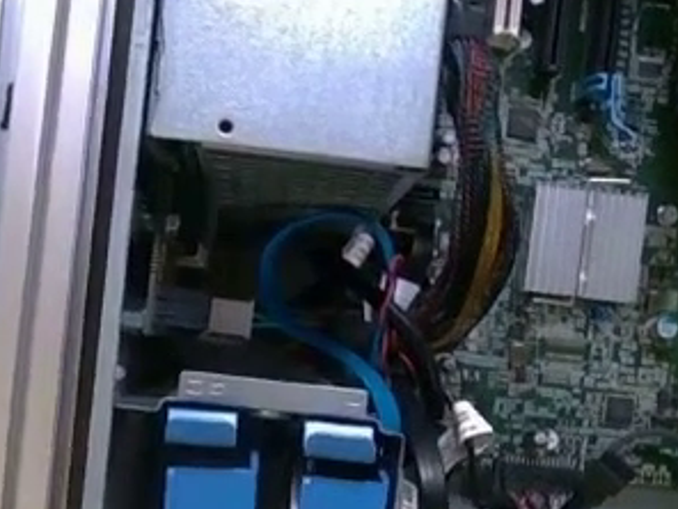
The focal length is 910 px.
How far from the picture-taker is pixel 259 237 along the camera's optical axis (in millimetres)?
284

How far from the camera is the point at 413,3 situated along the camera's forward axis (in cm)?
20.9

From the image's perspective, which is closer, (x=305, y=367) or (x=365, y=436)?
(x=365, y=436)

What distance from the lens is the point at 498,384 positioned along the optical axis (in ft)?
1.145

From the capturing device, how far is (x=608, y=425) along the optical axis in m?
0.352

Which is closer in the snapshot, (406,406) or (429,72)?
(429,72)

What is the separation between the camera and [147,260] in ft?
0.723

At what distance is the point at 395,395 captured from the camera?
0.851 feet

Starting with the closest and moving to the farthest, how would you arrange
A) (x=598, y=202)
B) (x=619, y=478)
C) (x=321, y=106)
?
1. (x=321, y=106)
2. (x=619, y=478)
3. (x=598, y=202)

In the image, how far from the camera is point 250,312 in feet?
0.858

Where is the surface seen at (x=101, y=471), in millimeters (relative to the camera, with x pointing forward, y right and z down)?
(189, -51, 46)

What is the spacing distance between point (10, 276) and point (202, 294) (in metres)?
0.165

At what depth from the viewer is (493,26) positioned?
0.347 m

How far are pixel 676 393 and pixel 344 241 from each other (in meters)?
0.162

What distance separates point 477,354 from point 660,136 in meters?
0.109

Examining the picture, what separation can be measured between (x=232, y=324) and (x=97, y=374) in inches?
2.82

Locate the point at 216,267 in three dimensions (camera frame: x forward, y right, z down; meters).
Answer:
(0.283, -0.038, 0.004)

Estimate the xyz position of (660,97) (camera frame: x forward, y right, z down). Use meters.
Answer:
(0.364, 0.123, -0.059)

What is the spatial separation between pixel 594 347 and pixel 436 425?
0.361ft

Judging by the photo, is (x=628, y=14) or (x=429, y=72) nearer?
(x=429, y=72)

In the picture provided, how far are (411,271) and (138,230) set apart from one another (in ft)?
0.401

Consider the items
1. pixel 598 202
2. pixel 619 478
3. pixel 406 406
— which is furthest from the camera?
pixel 598 202

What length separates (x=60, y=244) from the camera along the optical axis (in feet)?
1.183
